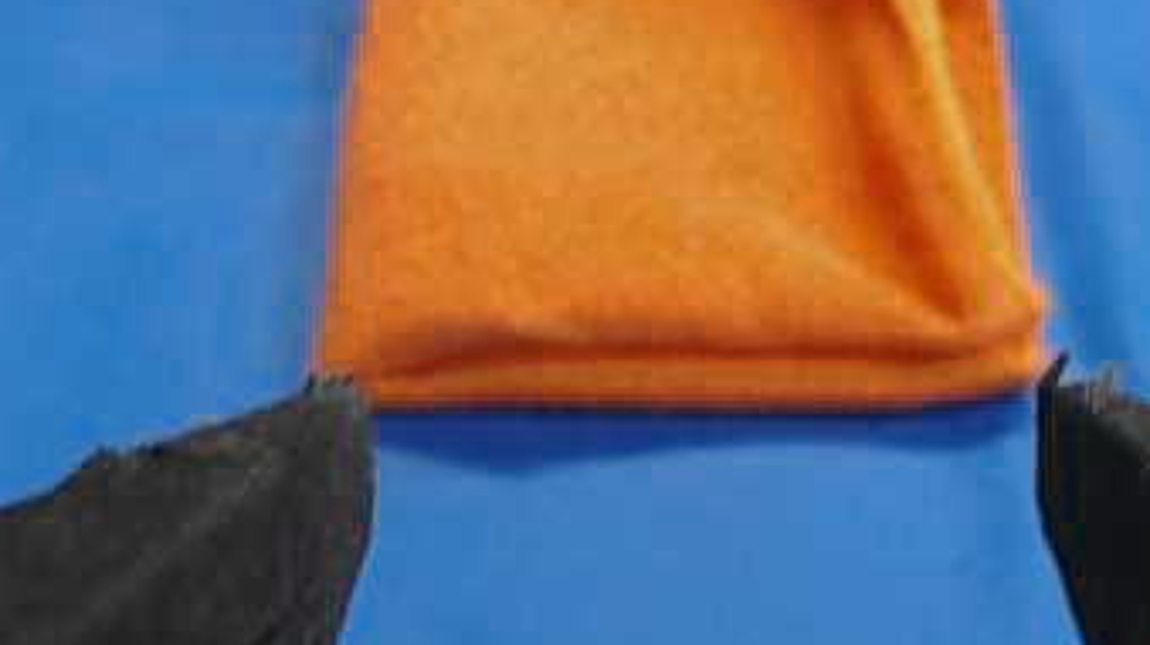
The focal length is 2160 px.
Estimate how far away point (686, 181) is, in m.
0.435
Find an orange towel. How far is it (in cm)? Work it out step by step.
Position in the image: (683, 157)
Endpoints: (340, 151), (1016, 151)
Apparent size = 1016 - 340 = 676 px
Real size: about 14.3 cm
Distance from the camera = focal length * real size / apparent size = 2160 * 14.3 / 676 = 45.7 cm
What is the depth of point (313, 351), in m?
0.424
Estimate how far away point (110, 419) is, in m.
0.409
